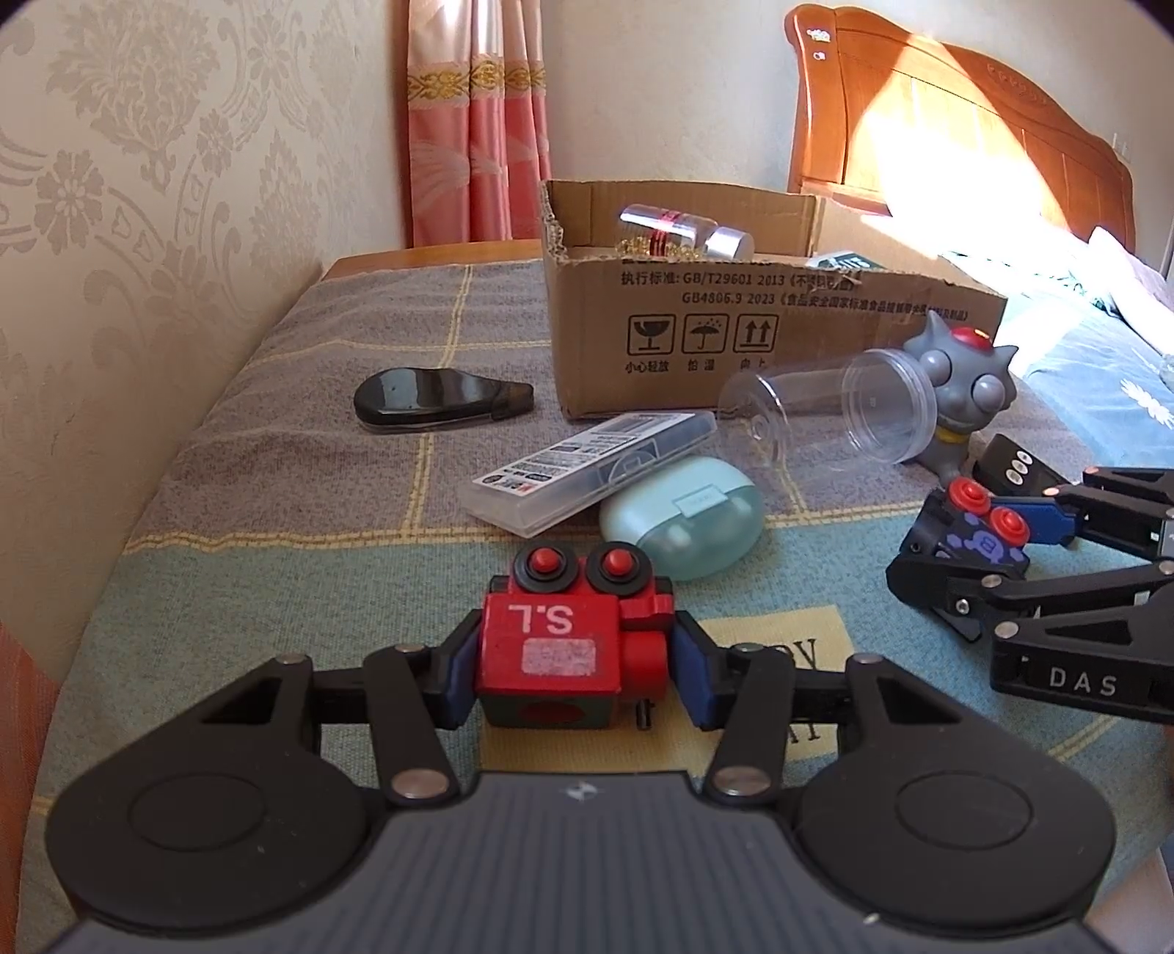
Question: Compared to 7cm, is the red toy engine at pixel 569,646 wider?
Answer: No.

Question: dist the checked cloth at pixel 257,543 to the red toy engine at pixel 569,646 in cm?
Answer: The distance of the checked cloth at pixel 257,543 from the red toy engine at pixel 569,646 is about 14.3cm.

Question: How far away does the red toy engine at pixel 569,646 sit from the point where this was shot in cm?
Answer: The camera is separated from the red toy engine at pixel 569,646 by 12.9cm.

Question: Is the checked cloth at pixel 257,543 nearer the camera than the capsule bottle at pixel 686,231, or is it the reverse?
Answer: Checking the checked cloth at pixel 257,543 against the capsule bottle at pixel 686,231, the one with less depth is the checked cloth.

